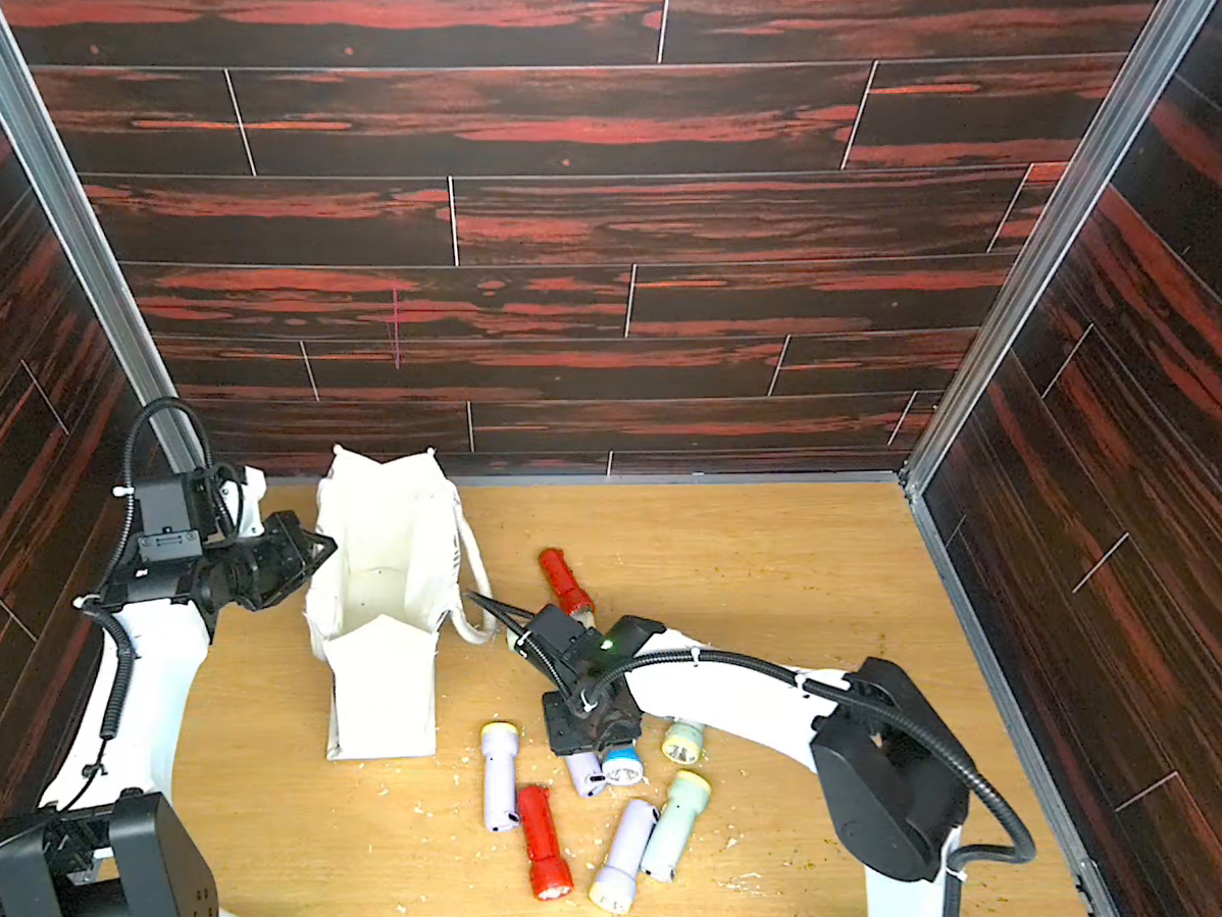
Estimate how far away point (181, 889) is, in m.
0.440
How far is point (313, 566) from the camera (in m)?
0.726
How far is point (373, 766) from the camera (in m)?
0.924
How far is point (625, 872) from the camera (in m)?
0.807
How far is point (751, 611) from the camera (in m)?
1.068
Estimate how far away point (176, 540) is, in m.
0.635
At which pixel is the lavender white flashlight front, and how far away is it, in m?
(613, 886), 0.805 m
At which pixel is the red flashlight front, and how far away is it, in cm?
(551, 876), 80.9 cm
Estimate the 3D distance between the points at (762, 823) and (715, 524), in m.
0.474
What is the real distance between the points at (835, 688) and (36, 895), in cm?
50.2
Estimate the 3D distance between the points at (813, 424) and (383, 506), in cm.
69.3
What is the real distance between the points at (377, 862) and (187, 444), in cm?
70.0
